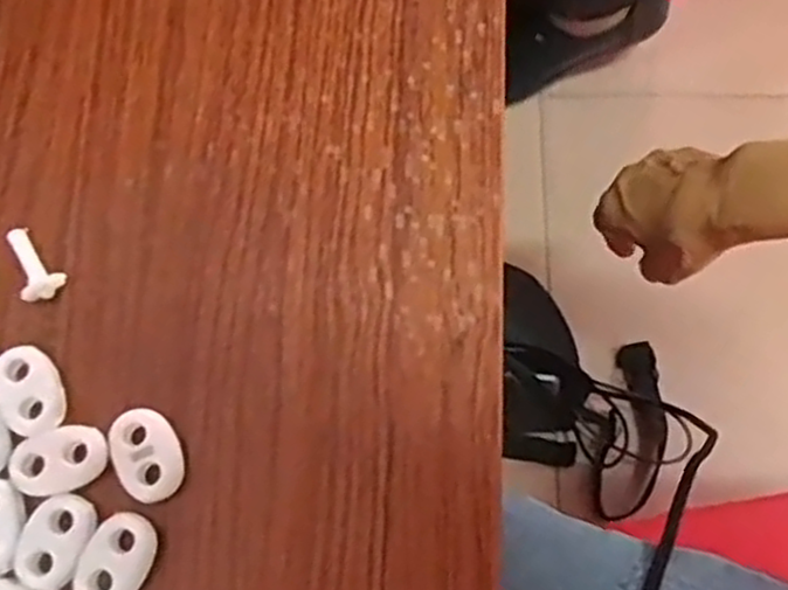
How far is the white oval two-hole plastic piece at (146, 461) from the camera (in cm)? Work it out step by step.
Endpoints: (146, 408), (146, 503)
Physical span ≈ 2.3 cm
Span in pixels = 503 − 408 = 95 px
Focal length ≈ 850 px
Distance = focal length × physical span ÷ span in pixels = 850 × 2.3 ÷ 95 = 20.6 cm
